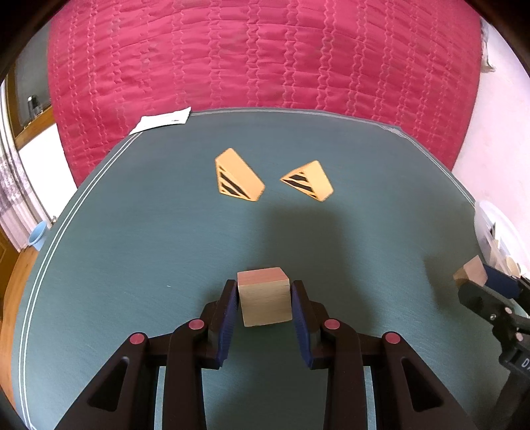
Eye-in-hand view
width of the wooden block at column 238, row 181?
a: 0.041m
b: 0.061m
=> a
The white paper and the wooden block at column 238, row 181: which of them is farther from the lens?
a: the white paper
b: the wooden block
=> a
